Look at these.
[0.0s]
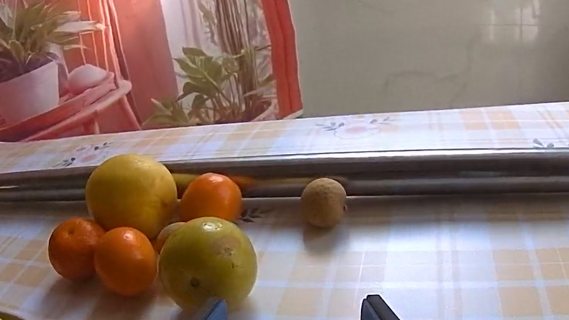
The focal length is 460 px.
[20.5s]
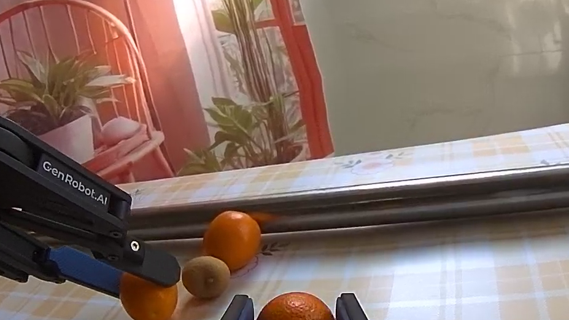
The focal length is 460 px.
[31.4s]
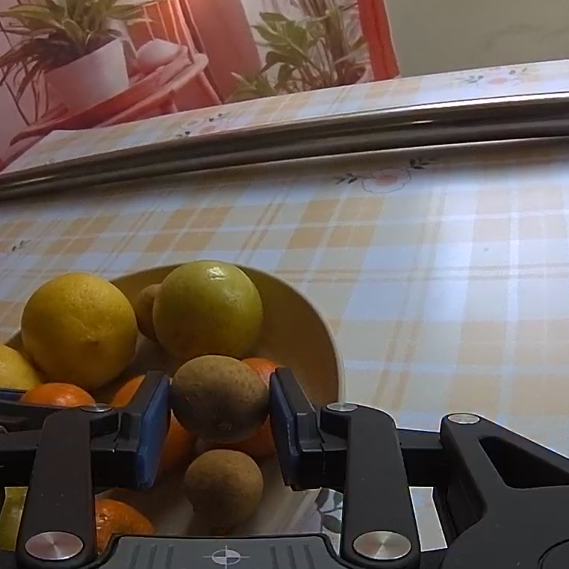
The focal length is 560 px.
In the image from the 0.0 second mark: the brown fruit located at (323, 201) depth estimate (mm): 254
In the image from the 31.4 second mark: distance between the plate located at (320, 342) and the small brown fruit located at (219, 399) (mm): 86
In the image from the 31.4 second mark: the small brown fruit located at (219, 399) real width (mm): 25
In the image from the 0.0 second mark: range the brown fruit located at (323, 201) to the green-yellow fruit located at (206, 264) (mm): 84
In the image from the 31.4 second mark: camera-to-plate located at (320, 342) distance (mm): 208
